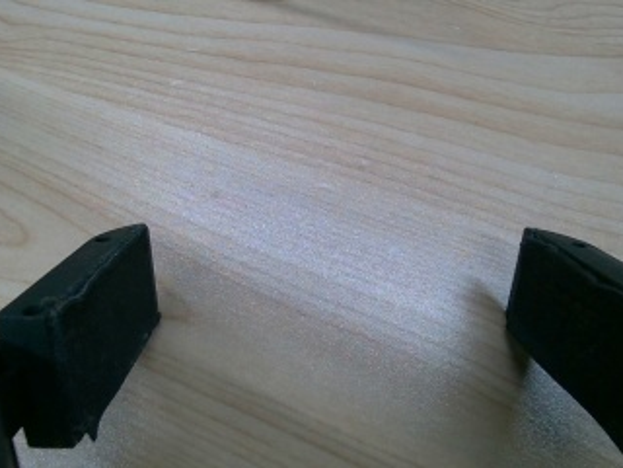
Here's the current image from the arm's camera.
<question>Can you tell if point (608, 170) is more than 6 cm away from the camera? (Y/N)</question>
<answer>Y</answer>
